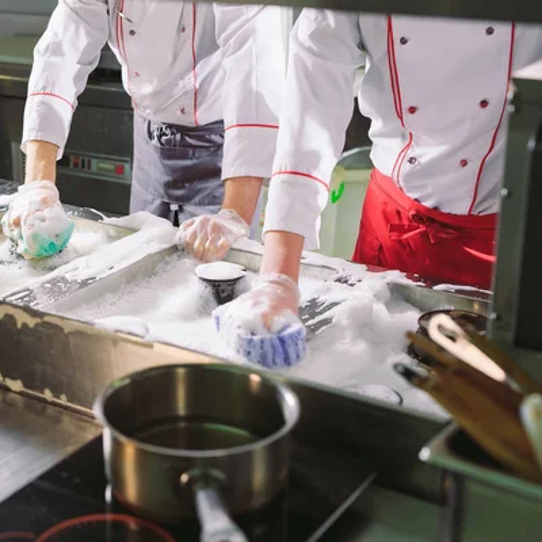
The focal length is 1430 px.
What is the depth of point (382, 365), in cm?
204.2
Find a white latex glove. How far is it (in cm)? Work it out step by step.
Position in the image: (260, 308)
Edges: (218, 328), (298, 289)
Apparent span = √((298 - 218)² + (328 - 289)²) = 89 px
Real span ≈ 13.0 cm
Depth = focal length × real span / apparent span = 1430 × 13.0 / 89 = 208.9 cm
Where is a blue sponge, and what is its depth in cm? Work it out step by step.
Position in the image: (271, 346)
Edges: (217, 329), (306, 348)
Apparent span = √((306 - 217)² + (348 - 329)²) = 91 px
Real span ≈ 13.0 cm
Depth = focal length × real span / apparent span = 1430 × 13.0 / 91 = 204.3 cm
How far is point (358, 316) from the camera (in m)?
2.17
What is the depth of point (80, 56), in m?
2.95
